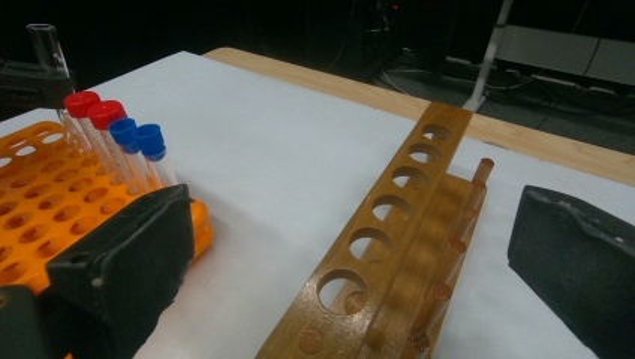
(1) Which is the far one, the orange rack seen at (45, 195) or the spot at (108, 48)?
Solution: spot at (108, 48)
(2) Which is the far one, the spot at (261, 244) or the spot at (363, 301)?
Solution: spot at (261, 244)
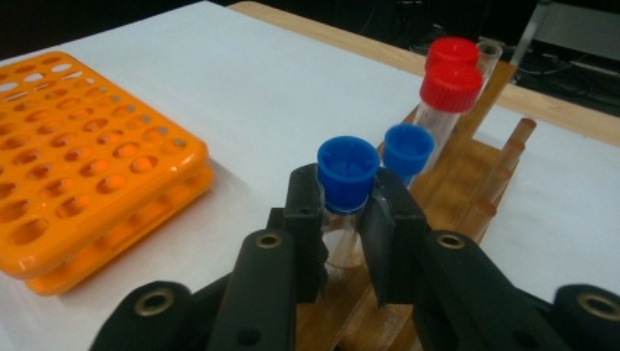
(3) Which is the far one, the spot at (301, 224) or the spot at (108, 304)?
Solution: spot at (108, 304)
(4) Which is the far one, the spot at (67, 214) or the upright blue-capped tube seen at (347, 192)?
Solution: spot at (67, 214)
